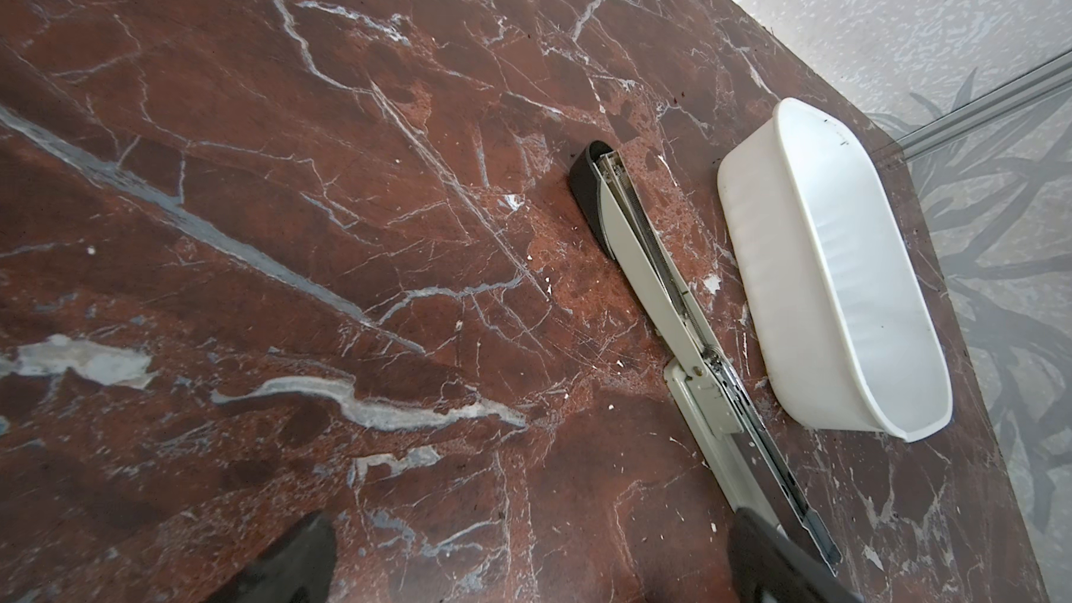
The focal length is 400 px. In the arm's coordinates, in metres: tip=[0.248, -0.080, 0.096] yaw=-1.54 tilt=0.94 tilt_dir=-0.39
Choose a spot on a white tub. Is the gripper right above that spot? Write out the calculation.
White tub: pixel (787, 242)
Where the gripper would land: (420, 506)
Offset right in the picture ≈ 0.232 m
Offset up in the picture ≈ 0.152 m
Picture right, in the arm's axes = (cos(yaw), sin(yaw)) = (cos(-1.54), sin(-1.54)) = (0.031, -1.000)
Picture up, in the arm's axes = (-sin(yaw), cos(yaw)) = (1.000, 0.031)
Move = offset right * picture right + offset up * picture up = 0.232 * (0.031, -1.000) + 0.152 * (1.000, 0.031) = (0.159, -0.227) m
Target = tip + move = (0.248, -0.080) + (0.159, -0.227) = (0.407, -0.307) m
Length of the move = sqrt(0.159^2 + (-0.227)^2) = 0.277 m
Lined up (within 0.02 m)? 0.277 >= 0.02, so no
